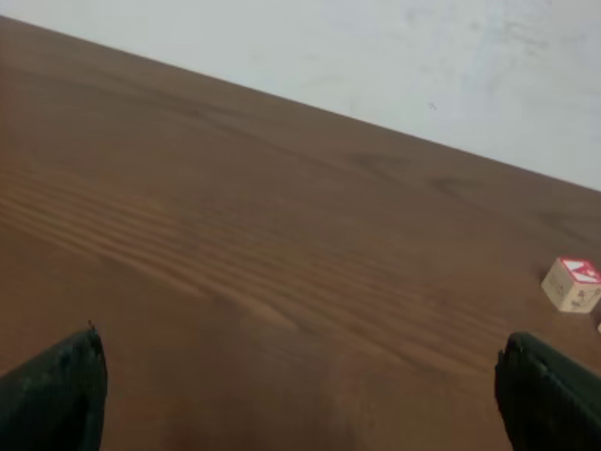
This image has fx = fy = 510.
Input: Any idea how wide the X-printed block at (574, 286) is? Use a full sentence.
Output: The width across the X-printed block at (574, 286) works out to 4.2cm.
